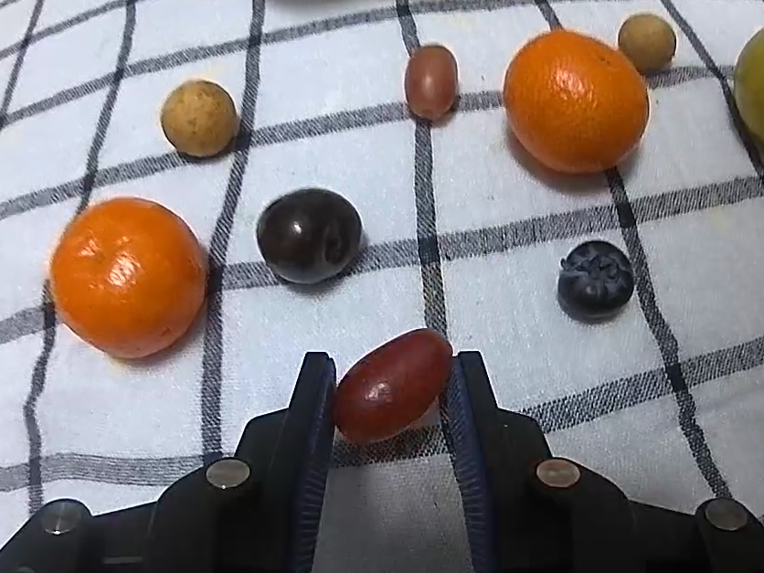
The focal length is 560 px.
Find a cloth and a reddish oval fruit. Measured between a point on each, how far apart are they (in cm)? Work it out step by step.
Cloth: pixel (75, 15), depth: about 23.5 cm
Reddish oval fruit: pixel (395, 381), depth: about 11.3 cm
Gap in the image plane: about 21.1 cm
Depth gap = 23.5 - 11.3 = 12.2 cm
Total distance = sqrt(gap in the image plane^2 + depth gap^2) = sqrt(21.1^2 + 12.2^2) = 24.4 cm
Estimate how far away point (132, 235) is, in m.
0.135
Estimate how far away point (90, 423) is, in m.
0.140
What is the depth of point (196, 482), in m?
0.073
